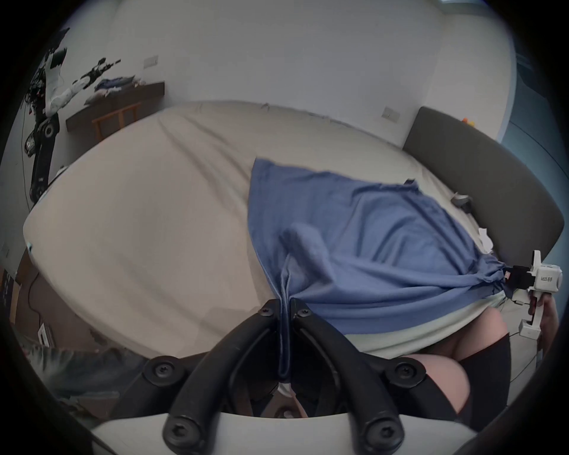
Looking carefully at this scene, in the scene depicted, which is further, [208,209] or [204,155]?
[204,155]

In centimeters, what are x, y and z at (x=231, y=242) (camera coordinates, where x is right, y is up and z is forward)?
(-6.7, -1.8, 20.7)

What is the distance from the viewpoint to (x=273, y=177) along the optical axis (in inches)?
12.16

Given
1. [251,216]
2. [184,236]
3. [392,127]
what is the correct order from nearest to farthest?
[184,236] < [251,216] < [392,127]

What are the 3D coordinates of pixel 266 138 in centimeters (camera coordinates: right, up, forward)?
(-5.8, 28.8, 49.3)

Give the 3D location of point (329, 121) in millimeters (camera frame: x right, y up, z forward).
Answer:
(322, 767, 1030)

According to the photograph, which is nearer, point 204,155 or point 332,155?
point 204,155

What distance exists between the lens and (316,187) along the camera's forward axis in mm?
312

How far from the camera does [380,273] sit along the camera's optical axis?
0.18m

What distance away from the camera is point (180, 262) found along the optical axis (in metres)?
0.17

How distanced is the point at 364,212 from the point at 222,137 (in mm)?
454

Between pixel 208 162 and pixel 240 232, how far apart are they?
214mm

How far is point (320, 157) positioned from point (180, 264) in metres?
0.45

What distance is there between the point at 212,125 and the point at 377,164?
0.66 m

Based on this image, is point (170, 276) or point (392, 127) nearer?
point (170, 276)

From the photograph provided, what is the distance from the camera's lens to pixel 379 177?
1.531 feet

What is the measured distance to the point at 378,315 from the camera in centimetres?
14.5

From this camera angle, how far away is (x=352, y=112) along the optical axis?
43.36 inches

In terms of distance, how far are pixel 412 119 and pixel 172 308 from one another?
1904mm

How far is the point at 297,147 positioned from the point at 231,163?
0.24 m

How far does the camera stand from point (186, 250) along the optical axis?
185 millimetres

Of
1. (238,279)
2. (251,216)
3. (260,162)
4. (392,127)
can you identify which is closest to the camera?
(238,279)

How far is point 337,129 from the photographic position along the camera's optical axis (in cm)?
87.3
